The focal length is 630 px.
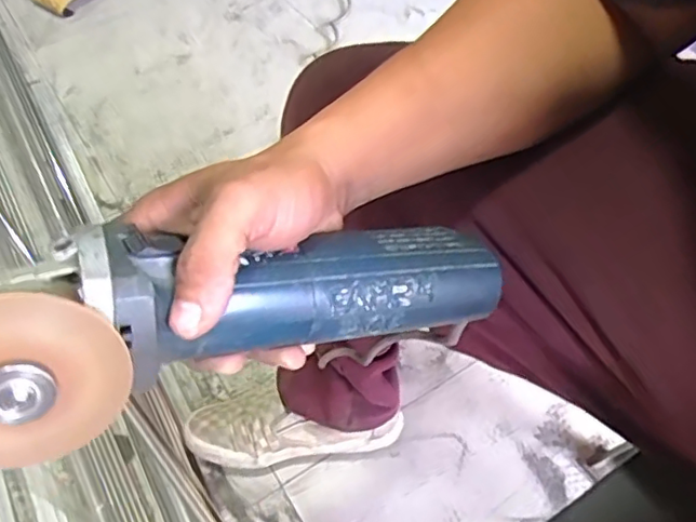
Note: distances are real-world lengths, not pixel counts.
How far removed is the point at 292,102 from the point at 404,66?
166 millimetres

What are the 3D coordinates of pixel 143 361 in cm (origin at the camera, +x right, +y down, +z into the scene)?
(-9.5, 4.7, 28.9)

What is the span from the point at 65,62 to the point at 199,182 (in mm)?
1306

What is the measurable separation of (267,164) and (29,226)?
0.96 meters

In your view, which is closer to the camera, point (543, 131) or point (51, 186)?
point (543, 131)

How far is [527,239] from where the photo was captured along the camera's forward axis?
42.4cm

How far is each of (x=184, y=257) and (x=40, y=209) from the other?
3.204 feet

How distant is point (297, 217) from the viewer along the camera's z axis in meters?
0.31

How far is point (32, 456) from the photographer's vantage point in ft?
0.89

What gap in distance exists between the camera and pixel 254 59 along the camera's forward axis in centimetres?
138.4

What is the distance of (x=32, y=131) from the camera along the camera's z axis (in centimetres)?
128.9

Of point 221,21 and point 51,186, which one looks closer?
point 51,186

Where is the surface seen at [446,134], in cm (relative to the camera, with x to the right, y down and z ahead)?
(5.7, -7.4, 37.1)

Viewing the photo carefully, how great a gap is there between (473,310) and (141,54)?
4.242 feet

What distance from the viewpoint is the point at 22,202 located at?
110.9 centimetres

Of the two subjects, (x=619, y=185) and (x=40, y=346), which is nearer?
(x=40, y=346)

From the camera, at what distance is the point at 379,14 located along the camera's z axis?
1.47 metres

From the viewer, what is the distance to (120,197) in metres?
1.19

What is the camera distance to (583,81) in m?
0.39

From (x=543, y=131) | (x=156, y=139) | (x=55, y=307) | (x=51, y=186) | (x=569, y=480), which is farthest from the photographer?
(x=156, y=139)

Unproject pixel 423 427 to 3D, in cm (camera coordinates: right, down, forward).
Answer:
(10.5, 23.5, 91.8)

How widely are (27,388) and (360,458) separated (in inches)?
27.56

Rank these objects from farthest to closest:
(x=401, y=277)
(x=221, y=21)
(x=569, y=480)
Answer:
(x=221, y=21) → (x=569, y=480) → (x=401, y=277)
